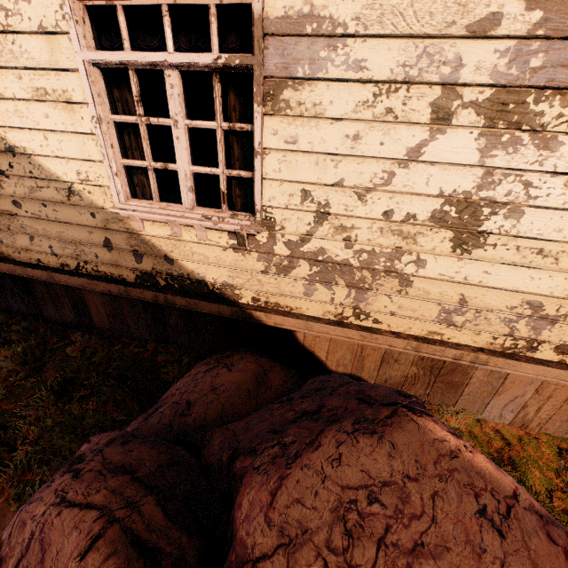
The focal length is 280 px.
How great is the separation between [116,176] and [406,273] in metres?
2.65

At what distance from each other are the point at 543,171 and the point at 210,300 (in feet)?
9.11

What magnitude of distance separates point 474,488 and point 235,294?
2.30m

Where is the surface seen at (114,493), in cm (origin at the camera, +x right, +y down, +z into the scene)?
(-67, 83, 113)

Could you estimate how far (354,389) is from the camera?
1.55m

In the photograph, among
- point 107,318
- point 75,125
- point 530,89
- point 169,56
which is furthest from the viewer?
point 107,318

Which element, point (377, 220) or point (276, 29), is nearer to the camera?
point (276, 29)

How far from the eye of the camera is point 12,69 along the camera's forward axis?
227 cm

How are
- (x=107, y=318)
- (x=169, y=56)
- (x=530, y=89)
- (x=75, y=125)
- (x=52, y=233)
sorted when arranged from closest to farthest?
(x=530, y=89) < (x=169, y=56) < (x=75, y=125) < (x=52, y=233) < (x=107, y=318)

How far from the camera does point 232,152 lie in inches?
91.4

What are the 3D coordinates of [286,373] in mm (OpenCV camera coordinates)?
(19, 747, 2377)

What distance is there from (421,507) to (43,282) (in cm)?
460

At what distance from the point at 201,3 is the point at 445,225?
86.6 inches

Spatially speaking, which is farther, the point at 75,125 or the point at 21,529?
the point at 75,125

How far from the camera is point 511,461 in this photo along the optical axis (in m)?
2.71

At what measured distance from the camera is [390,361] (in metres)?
2.99

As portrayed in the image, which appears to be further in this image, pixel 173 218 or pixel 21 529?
pixel 173 218

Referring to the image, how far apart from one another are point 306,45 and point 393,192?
108 centimetres

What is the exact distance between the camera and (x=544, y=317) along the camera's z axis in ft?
7.34

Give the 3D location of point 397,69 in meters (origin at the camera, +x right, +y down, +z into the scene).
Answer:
(0.68, -1.28, 1.70)

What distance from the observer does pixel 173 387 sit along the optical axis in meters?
2.48

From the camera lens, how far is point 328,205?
220 cm

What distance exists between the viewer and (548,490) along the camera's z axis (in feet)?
8.06
